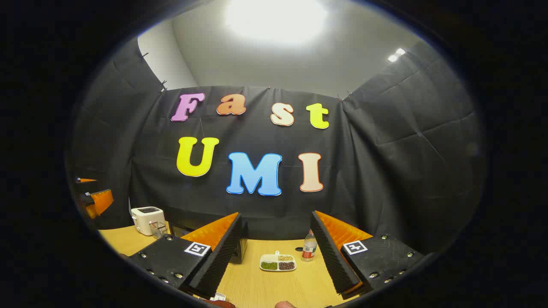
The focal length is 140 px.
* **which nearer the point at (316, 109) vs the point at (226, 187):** The point at (226, 187).
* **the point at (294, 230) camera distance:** 730 millimetres.
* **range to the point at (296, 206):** 782 millimetres.
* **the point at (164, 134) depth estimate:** 829 millimetres.
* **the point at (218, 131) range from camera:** 891 millimetres.
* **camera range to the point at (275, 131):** 926 millimetres.
